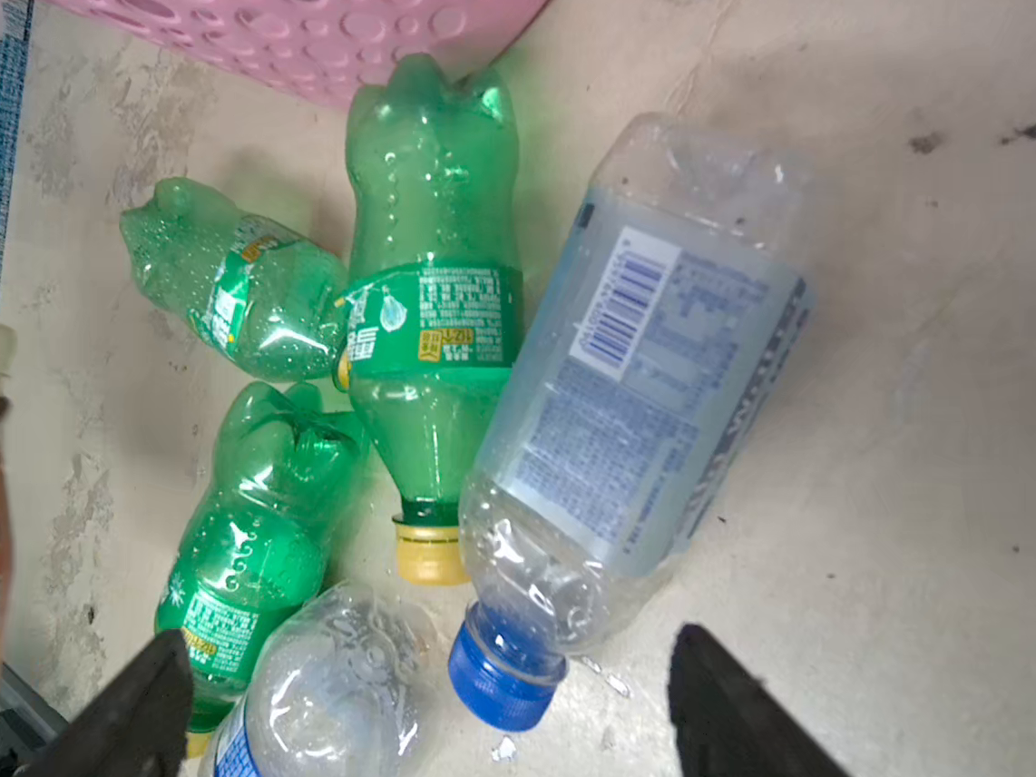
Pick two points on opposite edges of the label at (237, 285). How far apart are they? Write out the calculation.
Physical size ≈ 5.6 cm
Endpoints: (205, 340), (275, 223)
Apparent size = sqrt((275 - 205)^2 + (340 - 223)^2) = 136 px
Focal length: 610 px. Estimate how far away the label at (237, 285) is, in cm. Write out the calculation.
Distance from the camera = focal length * physical size / apparent size = 610 * 5.6 / 136 = 25.1 cm
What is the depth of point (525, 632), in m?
0.164
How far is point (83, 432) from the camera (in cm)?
45.4
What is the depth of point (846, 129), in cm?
17.2
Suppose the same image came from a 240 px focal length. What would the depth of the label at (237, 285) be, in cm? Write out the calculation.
Distance from the camera = focal length * physical size / apparent size = 240 * 5.6 / 136 = 9.9 cm
